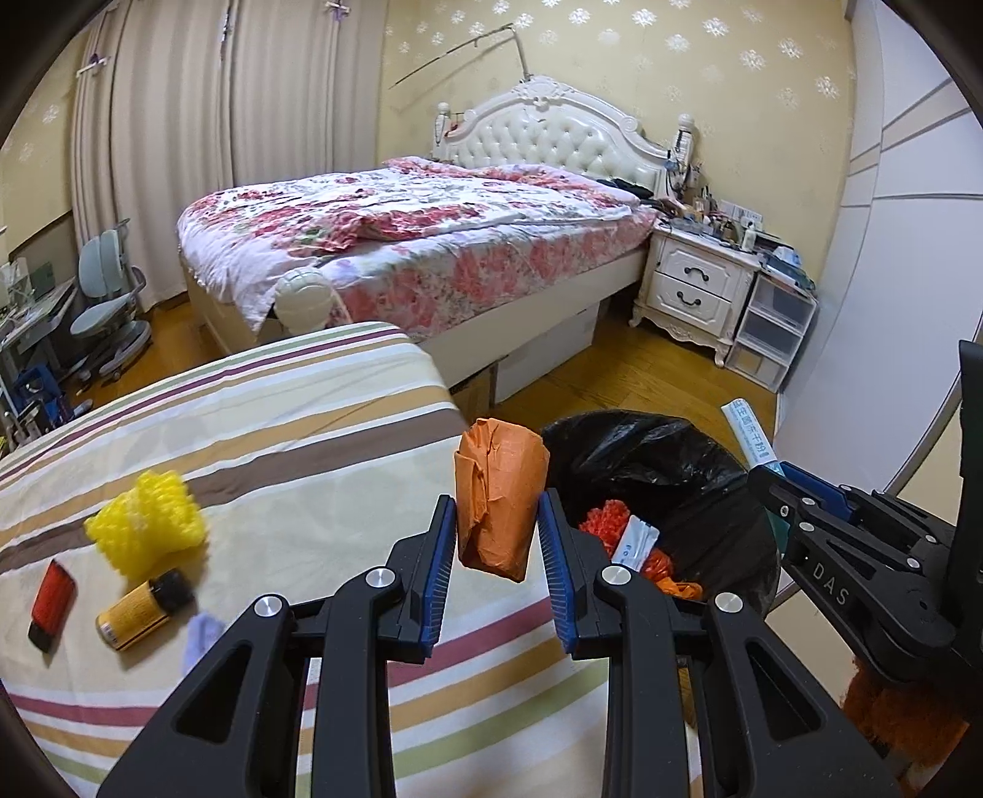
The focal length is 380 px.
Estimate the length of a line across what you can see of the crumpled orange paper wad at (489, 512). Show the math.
Actual size ≈ 5.0 cm
Edge pixels: (477, 569), (510, 422)
Apparent size = √((510 - 477)² + (569 - 422)²) = 151 px
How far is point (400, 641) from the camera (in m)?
0.061
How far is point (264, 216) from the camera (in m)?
0.859
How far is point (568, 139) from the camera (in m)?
1.785
